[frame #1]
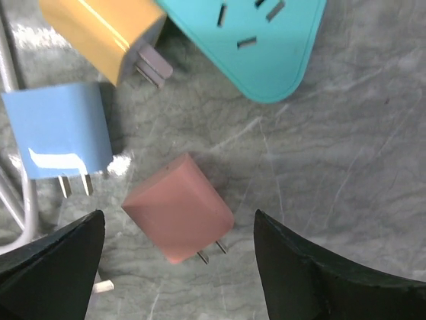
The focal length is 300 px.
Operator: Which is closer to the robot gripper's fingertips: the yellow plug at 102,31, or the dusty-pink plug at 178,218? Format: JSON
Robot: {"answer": "dusty-pink plug"}
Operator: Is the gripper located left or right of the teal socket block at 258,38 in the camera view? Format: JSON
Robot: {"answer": "left"}
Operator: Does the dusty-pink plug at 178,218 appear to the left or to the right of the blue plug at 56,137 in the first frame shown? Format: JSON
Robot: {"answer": "right"}
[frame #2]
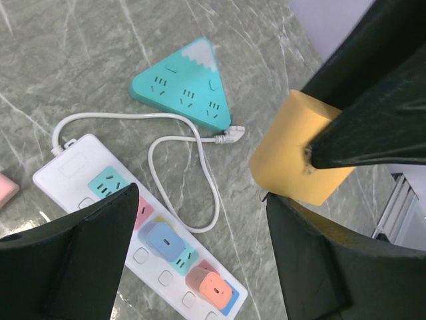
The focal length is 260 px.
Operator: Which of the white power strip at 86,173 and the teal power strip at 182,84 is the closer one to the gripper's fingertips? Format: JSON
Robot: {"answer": "white power strip"}
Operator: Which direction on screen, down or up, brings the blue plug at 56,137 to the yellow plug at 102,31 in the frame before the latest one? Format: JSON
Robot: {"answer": "up"}
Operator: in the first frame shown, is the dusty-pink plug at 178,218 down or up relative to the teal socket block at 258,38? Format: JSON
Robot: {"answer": "down"}
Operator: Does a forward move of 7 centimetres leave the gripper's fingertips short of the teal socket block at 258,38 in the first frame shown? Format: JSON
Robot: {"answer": false}
